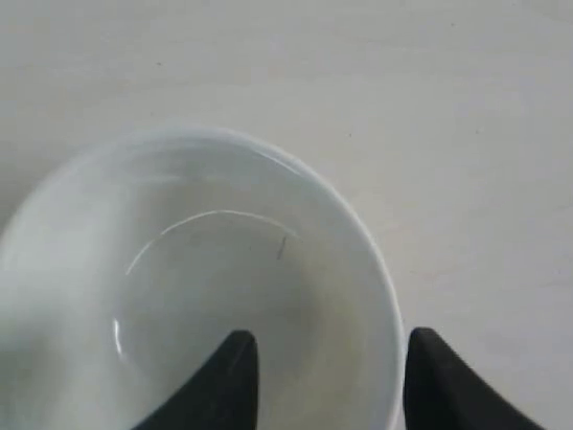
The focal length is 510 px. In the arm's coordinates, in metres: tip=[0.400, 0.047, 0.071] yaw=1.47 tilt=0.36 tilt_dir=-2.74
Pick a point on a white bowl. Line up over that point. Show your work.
White bowl: at (173, 240)
Spot straight below the gripper: (362, 308)
Error right in the image ≈ -0.074 m
Error up in the image ≈ 0.023 m
Image right, in the arm's axes = (cos(yaw), sin(yaw)) = (cos(1.47), sin(1.47)) = (0.101, 0.995)
Image up, in the arm's axes = (-sin(yaw), cos(yaw)) = (-0.995, 0.101)
Move = error right × image right + error up × image up = -0.074 × (0.101, 0.995) + 0.023 × (-0.995, 0.101) = (-0.030, -0.071) m
Goal = tip + move = (0.400, 0.047) + (-0.030, -0.071) = (0.370, -0.024) m
Distance to move = √((-0.030)² + (-0.071)²) = 0.077 m
Lined up before moving (within 0.02 m)? 0.077 ≥ 0.02, so no
